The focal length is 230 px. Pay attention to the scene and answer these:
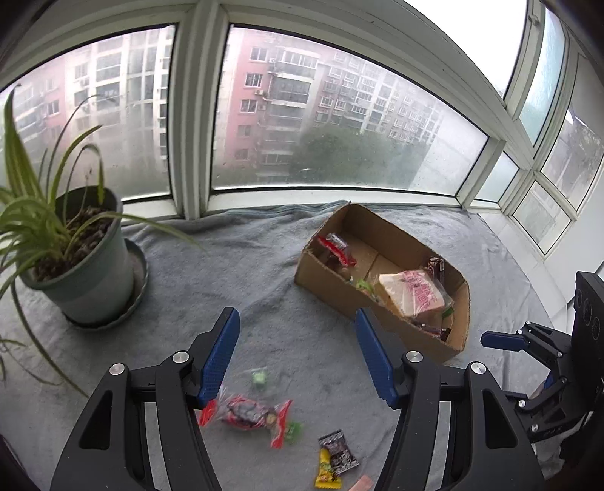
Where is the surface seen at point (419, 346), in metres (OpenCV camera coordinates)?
(0.154, 0.120, 0.247)

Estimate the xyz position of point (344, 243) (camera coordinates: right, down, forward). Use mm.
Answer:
(64, -10, 313)

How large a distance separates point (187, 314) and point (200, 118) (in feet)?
0.791

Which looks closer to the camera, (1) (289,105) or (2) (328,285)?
(2) (328,285)

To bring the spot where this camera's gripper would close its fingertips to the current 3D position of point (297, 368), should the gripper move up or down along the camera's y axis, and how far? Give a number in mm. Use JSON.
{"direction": "down", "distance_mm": 95}

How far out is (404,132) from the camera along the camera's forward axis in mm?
429

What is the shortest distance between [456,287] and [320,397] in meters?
0.298

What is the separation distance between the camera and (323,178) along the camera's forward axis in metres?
0.452

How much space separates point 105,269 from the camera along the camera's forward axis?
166mm

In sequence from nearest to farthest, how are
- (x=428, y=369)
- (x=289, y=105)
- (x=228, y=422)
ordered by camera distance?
(x=428, y=369) → (x=228, y=422) → (x=289, y=105)

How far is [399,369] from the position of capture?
0.068m

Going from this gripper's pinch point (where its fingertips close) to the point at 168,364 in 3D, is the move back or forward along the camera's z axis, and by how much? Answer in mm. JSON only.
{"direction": "back", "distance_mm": 64}

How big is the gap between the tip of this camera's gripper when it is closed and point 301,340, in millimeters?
148

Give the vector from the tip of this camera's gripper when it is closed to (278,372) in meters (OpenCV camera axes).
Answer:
(-0.020, 0.097, 0.097)

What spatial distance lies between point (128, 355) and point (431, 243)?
1.940ft

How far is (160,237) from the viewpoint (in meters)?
0.309

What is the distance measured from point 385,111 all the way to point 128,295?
20.64 inches

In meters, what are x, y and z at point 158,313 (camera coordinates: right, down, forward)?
(-0.165, 0.074, 0.234)

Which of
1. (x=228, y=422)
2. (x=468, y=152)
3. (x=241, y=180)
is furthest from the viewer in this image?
(x=468, y=152)

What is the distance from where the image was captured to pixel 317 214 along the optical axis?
0.433 meters

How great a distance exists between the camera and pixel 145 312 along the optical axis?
229 millimetres

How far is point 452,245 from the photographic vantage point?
502mm

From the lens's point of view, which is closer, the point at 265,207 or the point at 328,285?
the point at 328,285

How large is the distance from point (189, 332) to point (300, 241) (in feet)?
0.722

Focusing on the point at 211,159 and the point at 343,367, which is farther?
the point at 211,159

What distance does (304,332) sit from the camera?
10.58 inches

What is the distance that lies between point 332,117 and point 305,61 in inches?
4.62
